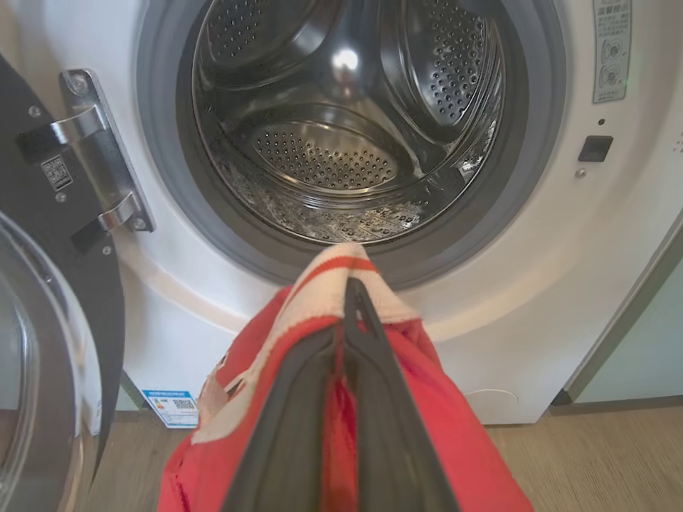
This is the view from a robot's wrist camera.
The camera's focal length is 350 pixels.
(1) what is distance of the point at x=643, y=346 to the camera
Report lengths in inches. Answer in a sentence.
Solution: The z-distance from the camera to the point at x=643, y=346 is 17.4 inches.
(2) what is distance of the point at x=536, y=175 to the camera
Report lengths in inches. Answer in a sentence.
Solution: The z-distance from the camera to the point at x=536, y=175 is 11.7 inches.
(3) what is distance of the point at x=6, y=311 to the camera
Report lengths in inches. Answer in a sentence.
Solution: The z-distance from the camera to the point at x=6, y=311 is 8.6 inches.
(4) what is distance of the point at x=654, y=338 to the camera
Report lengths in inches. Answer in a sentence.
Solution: The z-distance from the camera to the point at x=654, y=338 is 17.0 inches.
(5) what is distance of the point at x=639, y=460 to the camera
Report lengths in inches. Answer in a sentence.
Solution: The z-distance from the camera to the point at x=639, y=460 is 21.5 inches.
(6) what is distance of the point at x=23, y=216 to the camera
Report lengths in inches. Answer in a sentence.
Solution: The z-distance from the camera to the point at x=23, y=216 is 8.5 inches.
